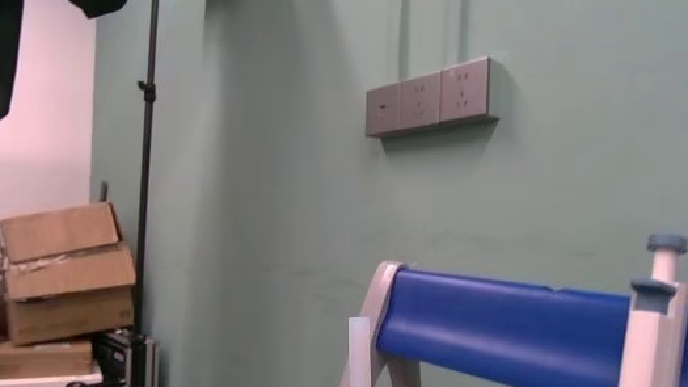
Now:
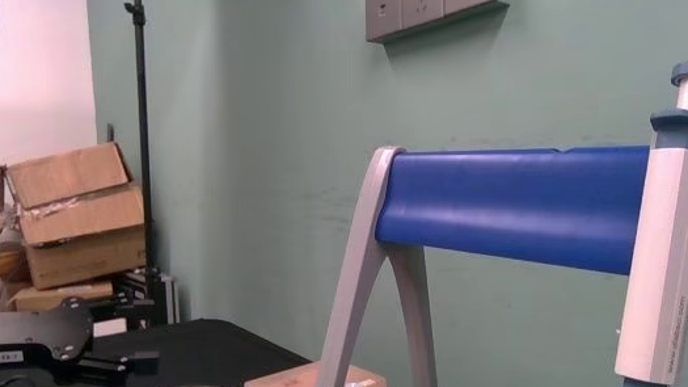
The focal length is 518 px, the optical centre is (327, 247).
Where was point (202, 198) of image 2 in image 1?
[192, 265]
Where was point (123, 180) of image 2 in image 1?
[114, 240]
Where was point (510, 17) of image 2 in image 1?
[500, 130]
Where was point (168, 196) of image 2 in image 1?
[157, 258]
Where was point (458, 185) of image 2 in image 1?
[456, 309]
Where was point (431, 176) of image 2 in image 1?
[432, 297]
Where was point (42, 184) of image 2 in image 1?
[32, 239]
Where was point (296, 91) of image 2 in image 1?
[295, 172]
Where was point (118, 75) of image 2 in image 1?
[118, 137]
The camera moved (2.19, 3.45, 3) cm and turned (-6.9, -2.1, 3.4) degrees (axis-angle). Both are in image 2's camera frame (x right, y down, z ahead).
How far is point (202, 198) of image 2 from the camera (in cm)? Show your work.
Same point in image 1: (192, 265)
Lens distortion: small
Without the rotation = (192, 265) rotated by (6.9, 2.1, -3.4) degrees = (211, 210)
Parallax in y = 210 - 198 = 12 px
Pixels from centre = 210 - 247 = -37 px
Depth = (focal length * move down - pixels from centre * move ahead) / parallax = (518 * 3.45 - (-37) * 3) / 12 = (1787.1 - (-111)) / 12 = 1898.1 / 12 = 158.2 cm
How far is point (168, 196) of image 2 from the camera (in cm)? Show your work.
Same point in image 1: (157, 258)
Lens distortion: small
Without the rotation = (157, 258) rotated by (6.9, 2.1, -3.4) degrees = (176, 205)
Parallax in y = 205 - 196 = 9 px, too small to triangulate
Depth ~ 185.2 cm
